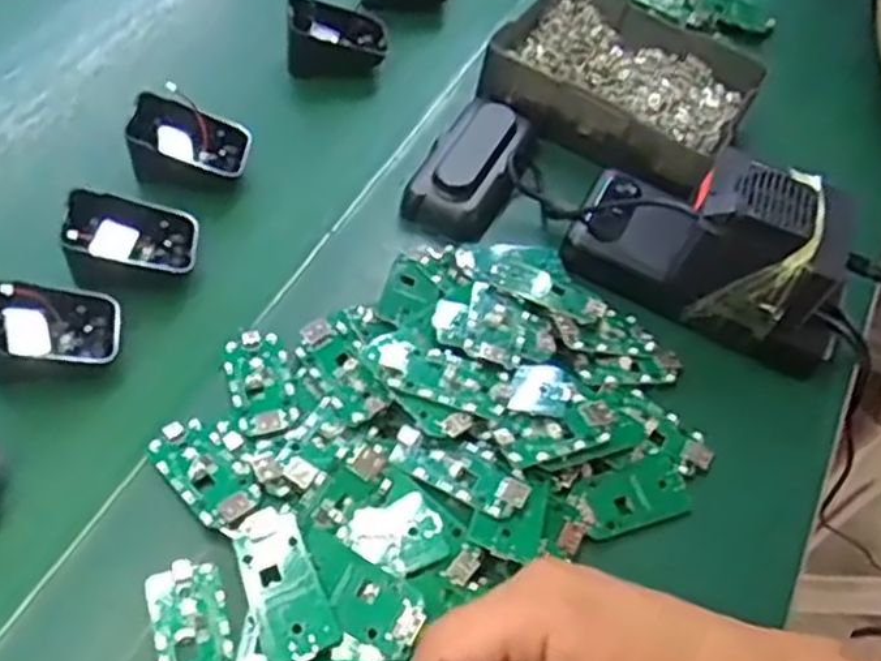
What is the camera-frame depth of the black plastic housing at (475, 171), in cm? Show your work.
Edges: (513, 110), (429, 234)
Real size across the line of sight: about 9.1 cm
Size in pixels = sqrt((513 - 429)^2 + (234 - 110)^2) = 150 px
Focal length: about 870 px
Distance from the camera = focal length * real size / size in pixels = 870 * 9.1 / 150 = 52.8 cm
